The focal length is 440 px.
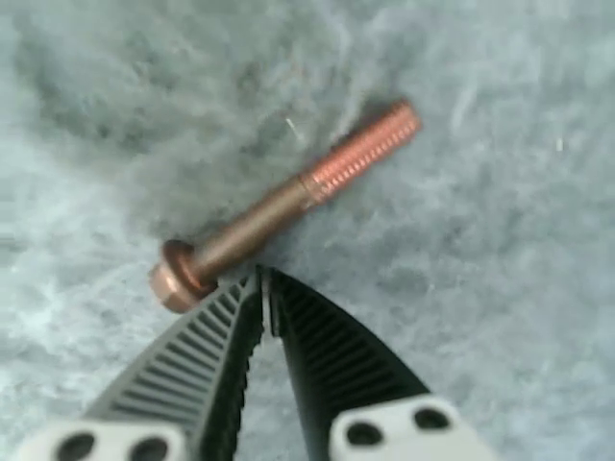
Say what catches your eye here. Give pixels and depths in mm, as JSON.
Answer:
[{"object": "copper bolt", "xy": [293, 199], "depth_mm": 102}, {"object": "grey carpet", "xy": [500, 289], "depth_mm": 118}]

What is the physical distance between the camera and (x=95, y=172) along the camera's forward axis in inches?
4.01

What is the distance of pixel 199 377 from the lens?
0.288ft

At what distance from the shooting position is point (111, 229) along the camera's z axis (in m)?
0.109

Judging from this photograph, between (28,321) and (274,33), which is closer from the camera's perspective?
(274,33)

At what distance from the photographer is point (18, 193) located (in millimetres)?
104

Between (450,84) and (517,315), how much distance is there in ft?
0.225

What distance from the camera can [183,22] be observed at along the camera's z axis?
8.7 centimetres

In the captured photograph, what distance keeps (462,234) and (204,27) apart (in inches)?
3.00

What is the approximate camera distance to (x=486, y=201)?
0.346 feet

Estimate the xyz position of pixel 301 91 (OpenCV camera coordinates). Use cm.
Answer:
(0.0, -2.9, 9.2)

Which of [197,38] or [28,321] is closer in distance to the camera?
[197,38]

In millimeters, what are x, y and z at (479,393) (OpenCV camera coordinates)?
(56, 51, 137)

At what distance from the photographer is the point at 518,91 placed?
0.093m

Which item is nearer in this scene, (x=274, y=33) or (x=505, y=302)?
(x=274, y=33)

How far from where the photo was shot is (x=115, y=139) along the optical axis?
9.8 centimetres

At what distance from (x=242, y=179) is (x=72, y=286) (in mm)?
57

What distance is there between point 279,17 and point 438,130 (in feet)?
0.136
